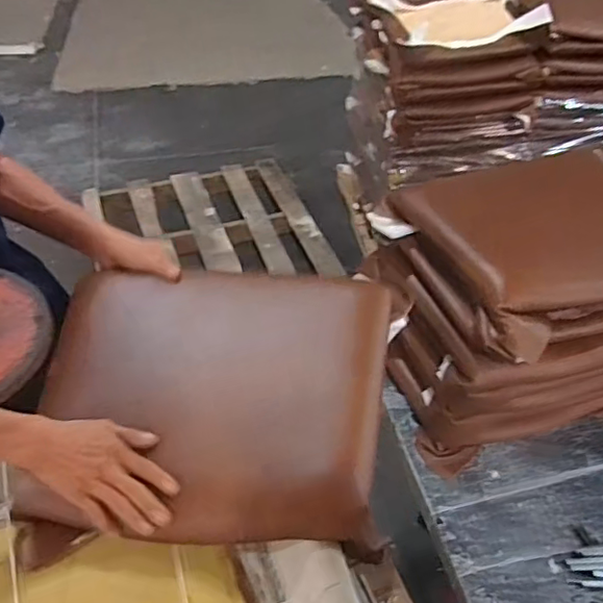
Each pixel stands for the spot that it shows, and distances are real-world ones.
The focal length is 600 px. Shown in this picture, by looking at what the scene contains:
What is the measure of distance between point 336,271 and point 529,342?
183.6 centimetres

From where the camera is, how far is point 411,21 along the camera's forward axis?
2.330 meters

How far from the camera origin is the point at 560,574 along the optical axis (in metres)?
0.986

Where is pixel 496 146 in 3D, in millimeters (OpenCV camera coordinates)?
(749, -580, 2368)

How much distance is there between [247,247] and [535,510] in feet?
6.651

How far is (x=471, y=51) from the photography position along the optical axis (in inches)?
80.62

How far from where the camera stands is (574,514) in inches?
42.07

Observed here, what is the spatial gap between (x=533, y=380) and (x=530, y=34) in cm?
140.1

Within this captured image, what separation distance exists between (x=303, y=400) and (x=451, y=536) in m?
0.459

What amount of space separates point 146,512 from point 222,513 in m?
0.088

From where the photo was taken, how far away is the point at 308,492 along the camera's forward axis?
0.699 meters

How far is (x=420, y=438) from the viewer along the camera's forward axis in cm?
120.4

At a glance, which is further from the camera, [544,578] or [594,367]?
[594,367]

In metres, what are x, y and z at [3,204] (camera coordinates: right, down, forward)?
(-0.441, -0.137, 0.965)

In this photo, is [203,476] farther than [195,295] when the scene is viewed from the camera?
No

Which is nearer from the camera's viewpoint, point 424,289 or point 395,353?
point 424,289

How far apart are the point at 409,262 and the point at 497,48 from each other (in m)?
1.219

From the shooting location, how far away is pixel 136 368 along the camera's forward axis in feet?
2.738

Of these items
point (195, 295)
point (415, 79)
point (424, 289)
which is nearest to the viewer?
point (195, 295)

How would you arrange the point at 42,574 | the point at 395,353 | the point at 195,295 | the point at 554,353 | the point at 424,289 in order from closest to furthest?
the point at 42,574
the point at 195,295
the point at 554,353
the point at 424,289
the point at 395,353

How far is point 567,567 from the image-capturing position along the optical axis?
992 mm

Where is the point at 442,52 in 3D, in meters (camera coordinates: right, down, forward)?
(0.453, -0.776, 2.025)

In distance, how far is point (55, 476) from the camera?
68.9 centimetres
